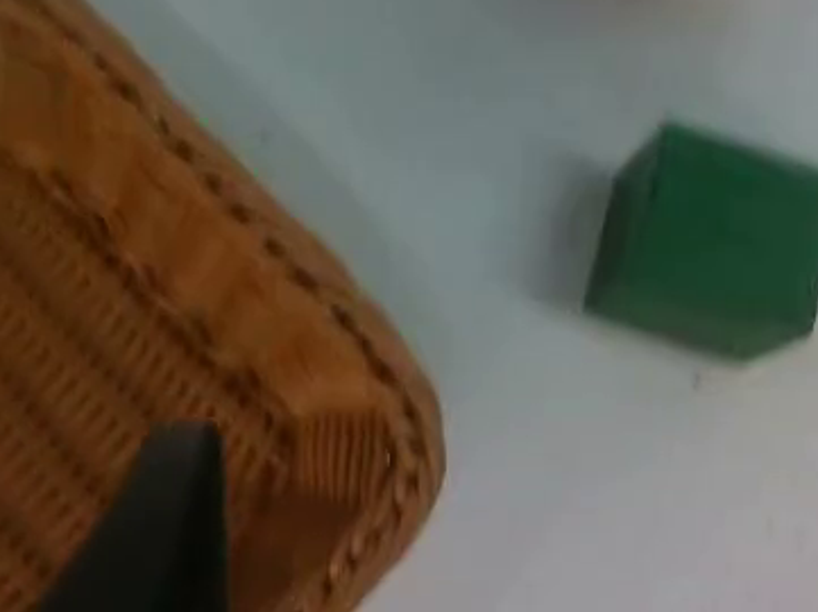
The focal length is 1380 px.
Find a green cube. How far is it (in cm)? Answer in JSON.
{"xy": [719, 227], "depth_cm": 37.0}
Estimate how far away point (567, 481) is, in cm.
39.4
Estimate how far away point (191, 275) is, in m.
0.380
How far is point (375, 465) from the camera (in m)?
0.336
